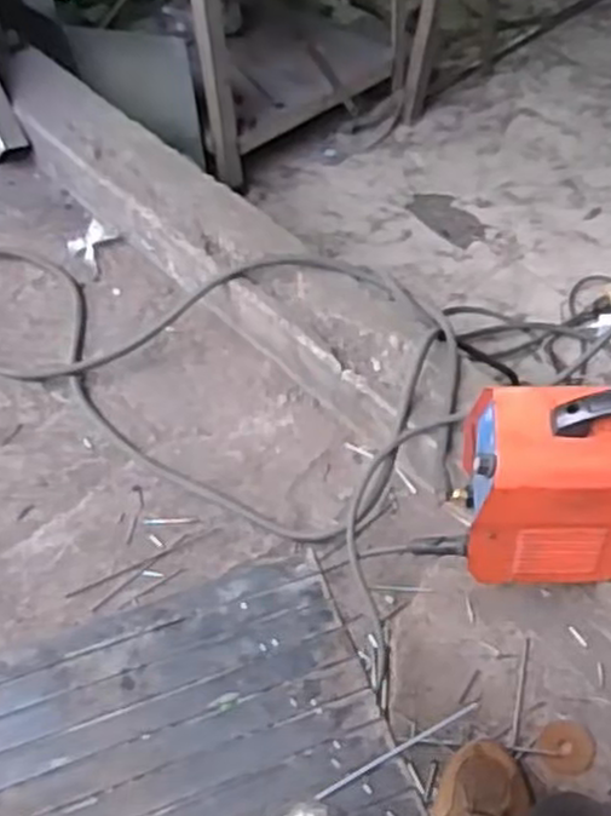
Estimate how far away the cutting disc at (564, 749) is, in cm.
99.0
